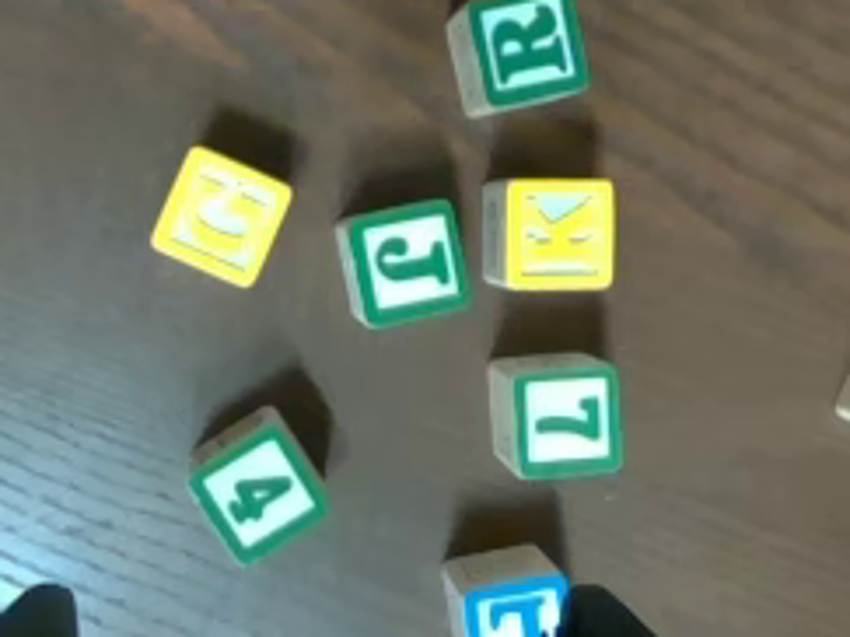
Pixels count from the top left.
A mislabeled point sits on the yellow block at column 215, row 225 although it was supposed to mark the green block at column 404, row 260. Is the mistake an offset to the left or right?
left

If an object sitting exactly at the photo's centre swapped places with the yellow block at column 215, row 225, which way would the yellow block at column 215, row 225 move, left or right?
right

